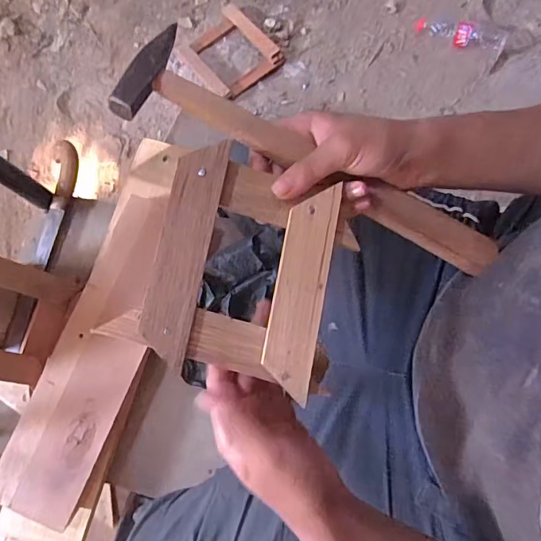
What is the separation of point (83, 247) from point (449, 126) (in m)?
0.531

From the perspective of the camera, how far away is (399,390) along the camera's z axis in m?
0.480

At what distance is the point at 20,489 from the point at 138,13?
1243 millimetres

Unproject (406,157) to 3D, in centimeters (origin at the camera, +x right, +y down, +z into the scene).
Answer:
(10.4, -8.7, 34.8)

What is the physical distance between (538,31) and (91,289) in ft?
4.149

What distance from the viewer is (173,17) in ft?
4.319

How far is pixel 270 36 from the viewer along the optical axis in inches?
49.28

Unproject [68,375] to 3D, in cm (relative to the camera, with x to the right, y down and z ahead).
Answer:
(-25.9, 13.5, 57.9)

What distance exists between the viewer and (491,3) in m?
1.209

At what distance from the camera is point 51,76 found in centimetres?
125.9

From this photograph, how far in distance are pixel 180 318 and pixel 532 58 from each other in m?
1.256

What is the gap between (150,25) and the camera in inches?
50.42

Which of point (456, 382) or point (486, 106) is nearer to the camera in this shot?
point (456, 382)

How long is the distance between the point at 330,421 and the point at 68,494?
1.082ft

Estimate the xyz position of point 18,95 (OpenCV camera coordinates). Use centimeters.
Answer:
(-69.5, -48.2, 124.9)

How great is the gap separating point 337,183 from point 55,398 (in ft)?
1.494

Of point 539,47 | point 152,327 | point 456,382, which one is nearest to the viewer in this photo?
point 152,327

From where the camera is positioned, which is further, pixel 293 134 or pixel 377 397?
pixel 377 397

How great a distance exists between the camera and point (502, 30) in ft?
3.794

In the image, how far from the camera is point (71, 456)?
1.817ft

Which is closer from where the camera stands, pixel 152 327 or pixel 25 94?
pixel 152 327

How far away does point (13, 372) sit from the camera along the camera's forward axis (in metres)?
0.581

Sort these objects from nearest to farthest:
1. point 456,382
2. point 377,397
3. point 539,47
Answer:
1. point 456,382
2. point 377,397
3. point 539,47
